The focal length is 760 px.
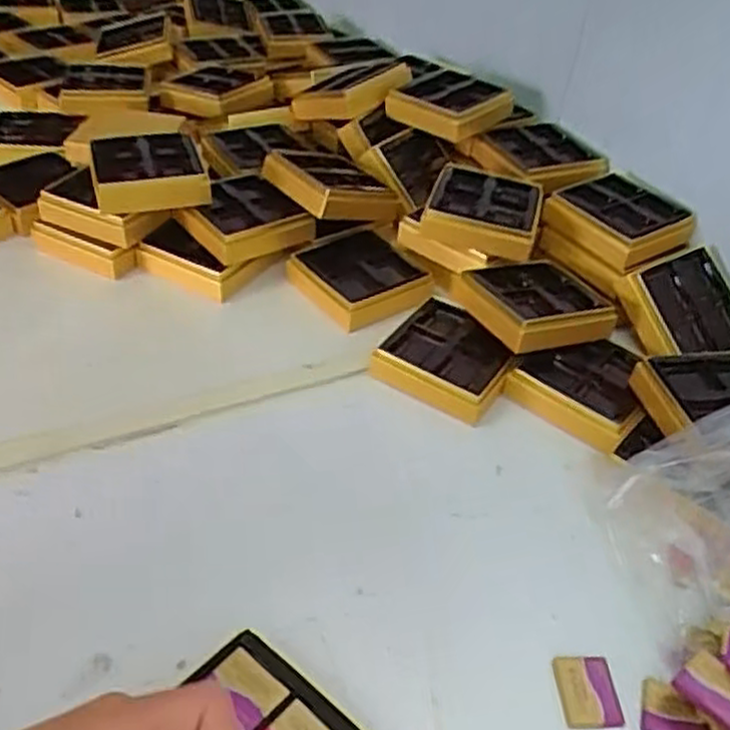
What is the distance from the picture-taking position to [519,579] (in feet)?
1.61

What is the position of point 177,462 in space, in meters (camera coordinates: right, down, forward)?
(-0.135, 0.071, 0.550)

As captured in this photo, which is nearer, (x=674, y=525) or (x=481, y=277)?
(x=674, y=525)

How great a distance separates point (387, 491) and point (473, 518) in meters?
0.06

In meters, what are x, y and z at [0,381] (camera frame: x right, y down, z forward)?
(-0.300, 0.014, 0.627)

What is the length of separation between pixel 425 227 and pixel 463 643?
1.240 ft

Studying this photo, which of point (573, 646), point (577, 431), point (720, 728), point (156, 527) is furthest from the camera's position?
point (577, 431)

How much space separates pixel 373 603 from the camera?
0.47 m

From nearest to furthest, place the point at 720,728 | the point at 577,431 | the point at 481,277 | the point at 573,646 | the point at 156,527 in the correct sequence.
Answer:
1. the point at 720,728
2. the point at 573,646
3. the point at 156,527
4. the point at 577,431
5. the point at 481,277

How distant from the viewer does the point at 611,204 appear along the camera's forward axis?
713mm

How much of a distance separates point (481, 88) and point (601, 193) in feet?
0.71

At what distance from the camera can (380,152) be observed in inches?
30.96

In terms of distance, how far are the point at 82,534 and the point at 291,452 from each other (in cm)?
15.3

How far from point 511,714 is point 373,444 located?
218 mm

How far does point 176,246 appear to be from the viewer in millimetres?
721

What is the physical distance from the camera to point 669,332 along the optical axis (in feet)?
2.22

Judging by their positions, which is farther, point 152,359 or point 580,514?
point 152,359

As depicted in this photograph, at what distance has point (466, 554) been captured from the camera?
0.51 meters

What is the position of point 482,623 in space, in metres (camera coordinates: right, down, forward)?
(0.072, 0.158, 0.466)

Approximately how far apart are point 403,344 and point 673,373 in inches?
8.33

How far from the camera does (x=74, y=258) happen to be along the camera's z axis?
731 millimetres

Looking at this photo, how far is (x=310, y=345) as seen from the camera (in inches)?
25.50

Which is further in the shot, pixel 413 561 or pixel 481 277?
pixel 481 277
